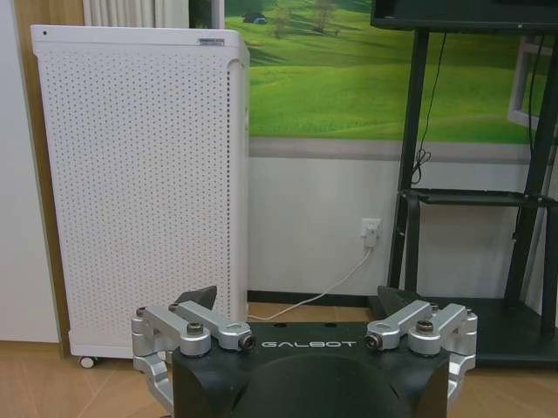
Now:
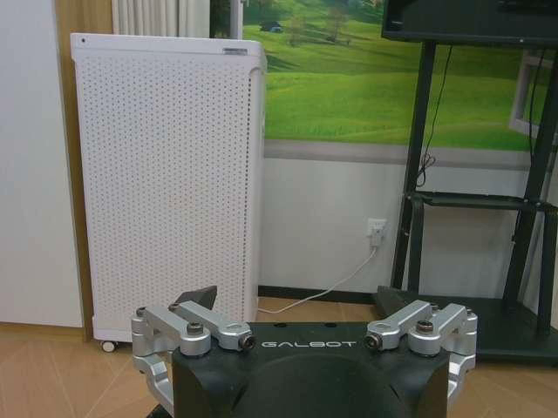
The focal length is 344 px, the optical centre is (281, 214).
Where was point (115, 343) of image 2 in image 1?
[94, 359]
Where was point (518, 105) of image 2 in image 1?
[516, 96]
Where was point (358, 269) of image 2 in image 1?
[353, 271]
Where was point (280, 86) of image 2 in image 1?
[266, 81]
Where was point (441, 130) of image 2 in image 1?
[436, 123]
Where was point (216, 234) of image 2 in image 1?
[198, 240]
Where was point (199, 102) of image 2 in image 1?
[174, 98]
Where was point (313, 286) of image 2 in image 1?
[306, 290]
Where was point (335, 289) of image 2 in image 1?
[329, 292]
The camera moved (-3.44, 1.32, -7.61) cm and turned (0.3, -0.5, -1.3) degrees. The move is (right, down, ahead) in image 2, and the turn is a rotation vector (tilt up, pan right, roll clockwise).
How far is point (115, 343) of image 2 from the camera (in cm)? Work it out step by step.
Match in image 1: (94, 359)
Lens distortion: small
Corrected for the turn = (94, 359) rotated by (-0.3, 0.5, 1.3) degrees = (94, 356)
Parallax in x = 94 - 115 = -21 px
Pixels from centre = 94 - 281 = -187 px
Depth = (focal length * move right - pixels from centre * move ahead) / parallax = (344 * (-3.44) - (-187) * (-7.61)) / (-21) = (-1183.36 - 1423.07) / (-21) = -2606.43 / (-21) = 124.1 cm
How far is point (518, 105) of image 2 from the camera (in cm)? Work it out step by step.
Match in image 1: (516, 96)
Lens distortion: small
Corrected for the turn = (516, 96) rotated by (-0.3, 0.5, 1.3) degrees = (523, 103)
Parallax in x = 523 - 518 = 5 px, too small to triangulate
Estimated depth ~ 145.1 cm
